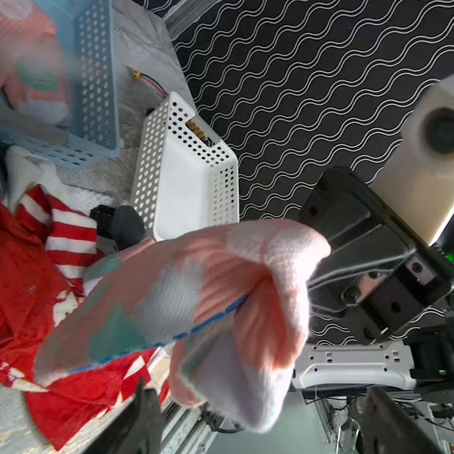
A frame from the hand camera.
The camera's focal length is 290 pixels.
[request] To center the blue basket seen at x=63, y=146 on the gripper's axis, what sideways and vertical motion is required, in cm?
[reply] left: 24.2 centimeters and up: 2.8 centimeters
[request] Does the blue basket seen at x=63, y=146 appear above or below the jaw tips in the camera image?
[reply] above
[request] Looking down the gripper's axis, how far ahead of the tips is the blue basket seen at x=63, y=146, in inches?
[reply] 11.6 inches
